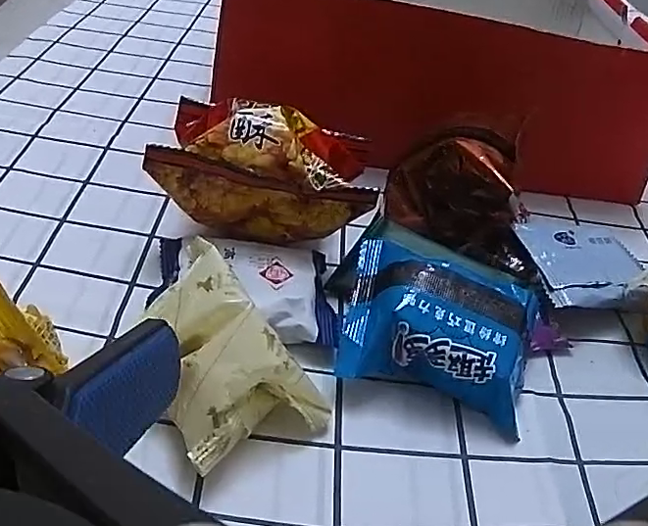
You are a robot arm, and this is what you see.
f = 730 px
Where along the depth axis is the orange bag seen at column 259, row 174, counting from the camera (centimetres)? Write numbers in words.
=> Thirty-two centimetres
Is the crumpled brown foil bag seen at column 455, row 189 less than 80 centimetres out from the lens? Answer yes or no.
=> Yes
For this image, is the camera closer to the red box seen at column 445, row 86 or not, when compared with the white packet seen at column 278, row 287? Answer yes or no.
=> No
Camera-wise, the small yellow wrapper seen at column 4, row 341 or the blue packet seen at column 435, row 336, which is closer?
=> The small yellow wrapper
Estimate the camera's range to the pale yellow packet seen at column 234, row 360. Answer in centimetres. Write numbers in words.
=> Twenty-four centimetres
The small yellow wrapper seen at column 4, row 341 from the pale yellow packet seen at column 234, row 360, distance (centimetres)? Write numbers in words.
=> Eight centimetres
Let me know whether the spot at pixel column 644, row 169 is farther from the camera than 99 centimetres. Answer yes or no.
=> No
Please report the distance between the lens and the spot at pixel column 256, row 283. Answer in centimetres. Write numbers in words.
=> Thirty-one centimetres
